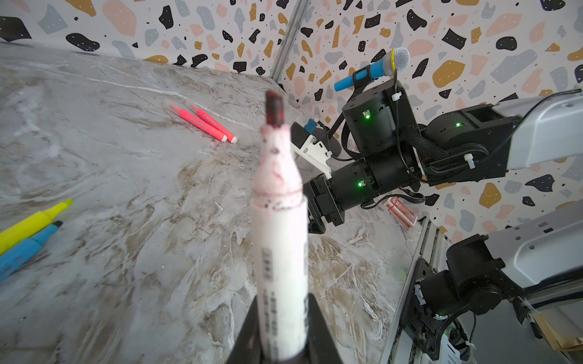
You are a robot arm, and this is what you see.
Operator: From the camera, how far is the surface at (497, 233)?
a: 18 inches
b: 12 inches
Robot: b
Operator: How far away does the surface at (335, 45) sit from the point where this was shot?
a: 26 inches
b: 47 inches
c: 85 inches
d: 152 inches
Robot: a
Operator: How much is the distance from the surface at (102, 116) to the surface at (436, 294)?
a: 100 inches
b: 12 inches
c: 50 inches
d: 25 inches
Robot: d
